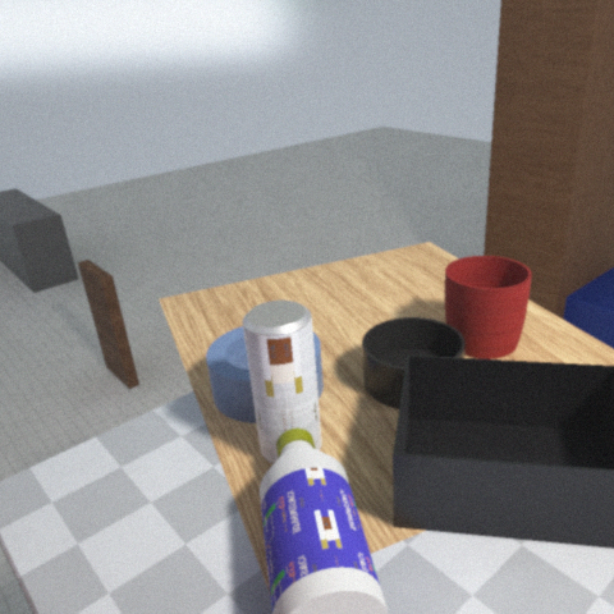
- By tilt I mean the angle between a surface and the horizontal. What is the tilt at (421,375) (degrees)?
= 90
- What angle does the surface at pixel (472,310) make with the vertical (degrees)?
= 1
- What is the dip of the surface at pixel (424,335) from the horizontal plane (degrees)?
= 90
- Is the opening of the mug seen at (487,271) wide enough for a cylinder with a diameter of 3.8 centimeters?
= yes
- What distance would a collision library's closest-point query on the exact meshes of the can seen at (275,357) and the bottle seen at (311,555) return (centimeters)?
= 0.6
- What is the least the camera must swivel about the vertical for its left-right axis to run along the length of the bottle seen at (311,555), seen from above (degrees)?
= 81
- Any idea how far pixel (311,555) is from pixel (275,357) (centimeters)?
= 15.1
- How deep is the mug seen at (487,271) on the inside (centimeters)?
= 8.3
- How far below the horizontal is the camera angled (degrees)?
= 27
